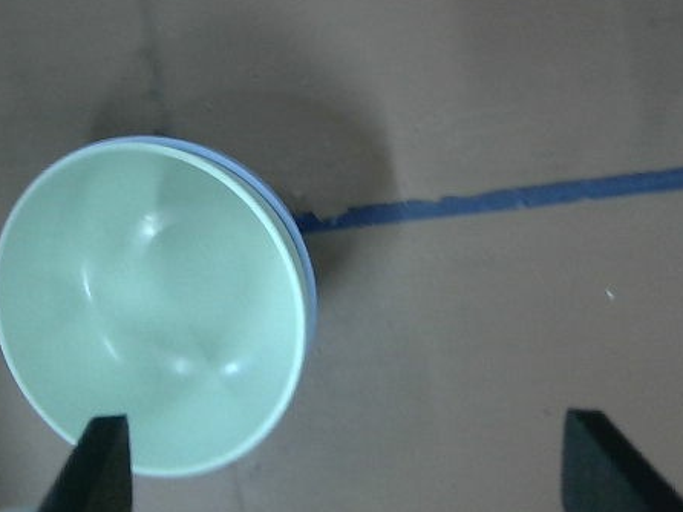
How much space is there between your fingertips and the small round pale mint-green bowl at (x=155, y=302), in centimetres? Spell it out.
Twenty centimetres.
